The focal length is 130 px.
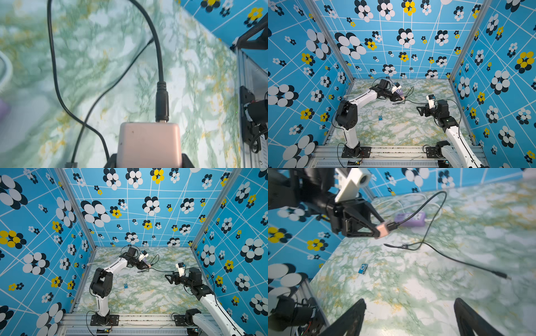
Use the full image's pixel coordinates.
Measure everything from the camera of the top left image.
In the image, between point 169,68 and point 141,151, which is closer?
point 141,151

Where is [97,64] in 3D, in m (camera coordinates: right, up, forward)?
(-0.074, 0.037, 0.289)

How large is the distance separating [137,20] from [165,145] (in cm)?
37.7

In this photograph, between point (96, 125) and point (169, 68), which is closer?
point (96, 125)

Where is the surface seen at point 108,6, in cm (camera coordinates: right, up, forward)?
(-6.6, 19.3, 37.0)

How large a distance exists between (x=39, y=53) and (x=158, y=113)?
0.247 metres

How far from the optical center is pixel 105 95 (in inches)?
10.56

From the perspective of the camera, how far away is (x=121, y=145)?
3.32 inches

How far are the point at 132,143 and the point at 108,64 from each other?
23.5 centimetres

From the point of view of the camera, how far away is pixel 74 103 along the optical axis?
24.1 cm

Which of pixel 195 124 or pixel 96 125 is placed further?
pixel 195 124

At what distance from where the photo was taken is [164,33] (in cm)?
42.4

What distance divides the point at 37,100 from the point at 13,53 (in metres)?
0.084

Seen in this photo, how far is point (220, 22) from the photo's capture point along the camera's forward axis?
1.794ft

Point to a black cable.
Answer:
(160, 59)

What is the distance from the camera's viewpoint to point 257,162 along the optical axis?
35.7 cm

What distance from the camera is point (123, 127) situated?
0.088 m

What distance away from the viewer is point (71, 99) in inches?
9.51

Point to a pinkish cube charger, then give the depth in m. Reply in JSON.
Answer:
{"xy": [149, 153], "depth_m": 0.081}
